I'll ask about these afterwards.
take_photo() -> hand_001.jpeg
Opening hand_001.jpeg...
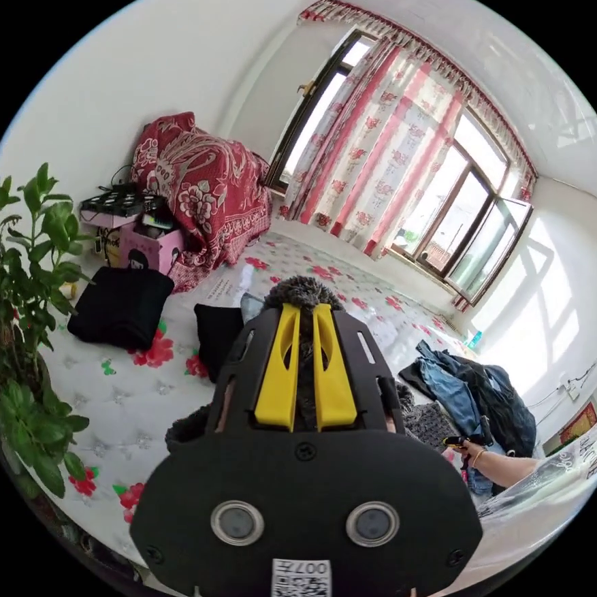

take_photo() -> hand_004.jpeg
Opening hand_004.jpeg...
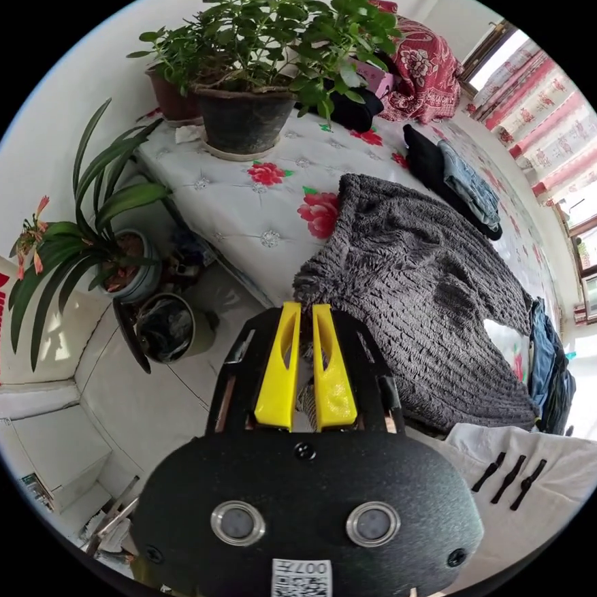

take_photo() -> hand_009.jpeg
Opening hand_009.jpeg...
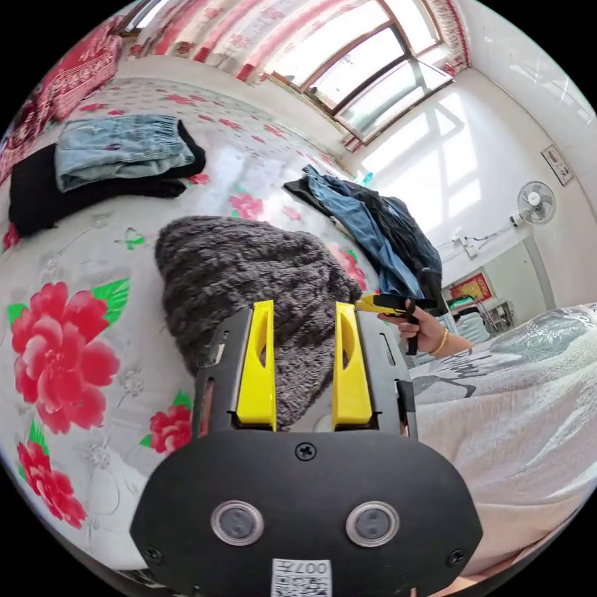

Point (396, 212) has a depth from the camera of 97.8 centimeters.
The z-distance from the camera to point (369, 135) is 154.8 centimeters.
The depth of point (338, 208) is 78.7 centimeters.
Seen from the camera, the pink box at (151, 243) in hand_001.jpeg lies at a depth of 50.3 centimeters.
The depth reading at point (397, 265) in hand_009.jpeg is 75.0 centimeters.
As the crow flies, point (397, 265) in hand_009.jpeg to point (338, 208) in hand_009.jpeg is 36.0 centimeters.
